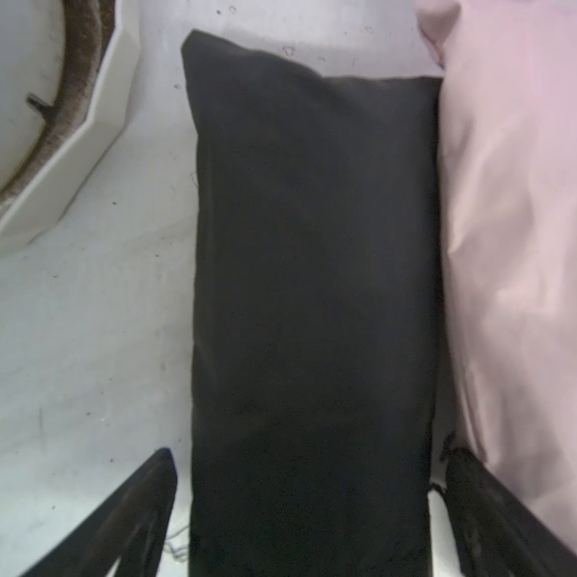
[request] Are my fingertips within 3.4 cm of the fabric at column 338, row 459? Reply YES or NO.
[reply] YES
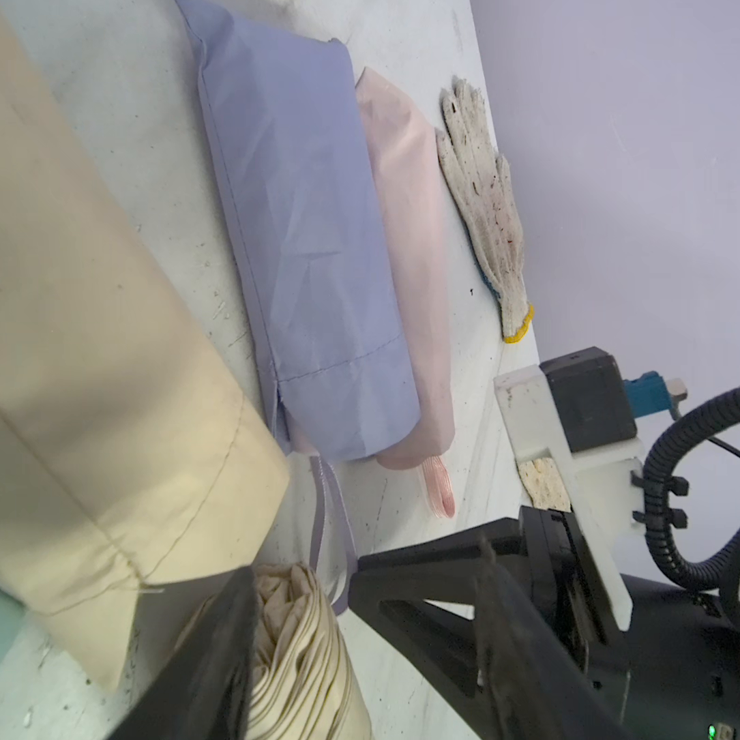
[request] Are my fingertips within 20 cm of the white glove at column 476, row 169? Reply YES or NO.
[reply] NO
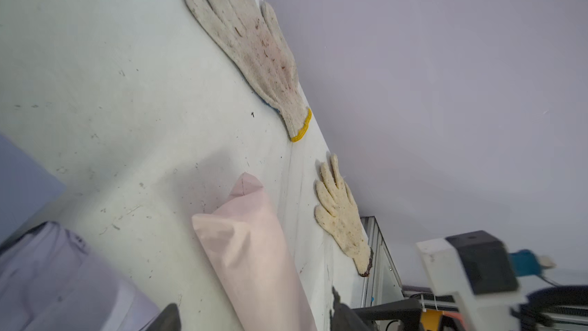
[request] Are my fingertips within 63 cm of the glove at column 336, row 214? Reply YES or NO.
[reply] YES
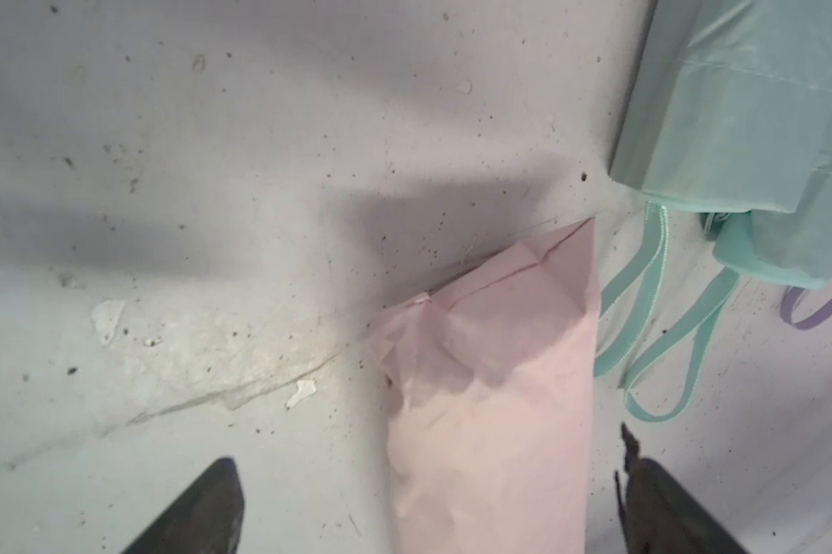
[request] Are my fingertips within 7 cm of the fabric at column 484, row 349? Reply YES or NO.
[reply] YES
